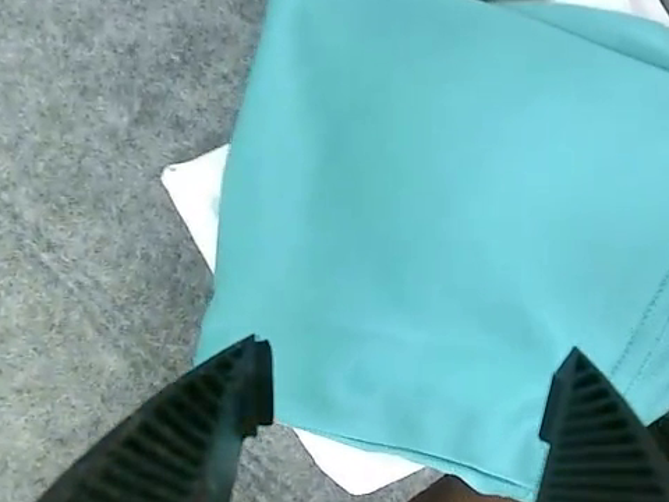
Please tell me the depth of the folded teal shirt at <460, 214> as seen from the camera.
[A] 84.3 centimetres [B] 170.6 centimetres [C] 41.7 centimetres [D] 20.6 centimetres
[D] 20.6 centimetres
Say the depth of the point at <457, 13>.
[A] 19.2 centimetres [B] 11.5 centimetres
[A] 19.2 centimetres
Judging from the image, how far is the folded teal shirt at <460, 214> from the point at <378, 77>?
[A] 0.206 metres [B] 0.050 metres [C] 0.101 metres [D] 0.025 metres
[B] 0.050 metres
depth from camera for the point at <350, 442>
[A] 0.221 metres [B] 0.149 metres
[A] 0.221 metres
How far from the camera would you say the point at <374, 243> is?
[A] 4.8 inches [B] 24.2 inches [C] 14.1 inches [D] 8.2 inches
[D] 8.2 inches
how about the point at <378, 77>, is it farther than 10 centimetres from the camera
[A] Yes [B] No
[A] Yes
